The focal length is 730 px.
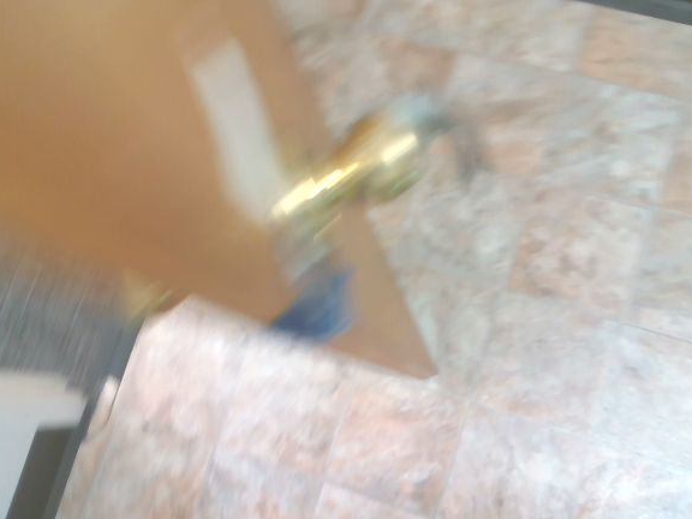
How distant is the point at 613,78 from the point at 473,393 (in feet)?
2.048

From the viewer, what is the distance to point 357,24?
1.442 meters

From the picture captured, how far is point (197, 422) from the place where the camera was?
4.274 feet

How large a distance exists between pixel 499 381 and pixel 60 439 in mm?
788

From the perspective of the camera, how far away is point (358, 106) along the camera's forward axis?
140.8 cm

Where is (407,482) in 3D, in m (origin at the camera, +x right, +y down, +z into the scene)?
(0.102, 0.369, 1.220)

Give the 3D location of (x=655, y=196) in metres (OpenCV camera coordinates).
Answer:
(0.534, -0.109, 1.267)

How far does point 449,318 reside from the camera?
1273 mm

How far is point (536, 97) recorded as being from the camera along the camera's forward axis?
134.2cm

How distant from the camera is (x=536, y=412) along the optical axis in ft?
3.968

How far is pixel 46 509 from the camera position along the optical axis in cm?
131.8

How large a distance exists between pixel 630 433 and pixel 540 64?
2.203ft

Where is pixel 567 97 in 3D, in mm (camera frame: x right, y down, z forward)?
(404, -295, 1332)

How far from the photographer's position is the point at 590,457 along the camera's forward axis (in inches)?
46.58

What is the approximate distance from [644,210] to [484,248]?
277 millimetres

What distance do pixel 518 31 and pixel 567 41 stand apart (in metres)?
0.092

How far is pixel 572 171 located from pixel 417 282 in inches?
13.39

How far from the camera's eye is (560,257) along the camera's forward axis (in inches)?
49.90
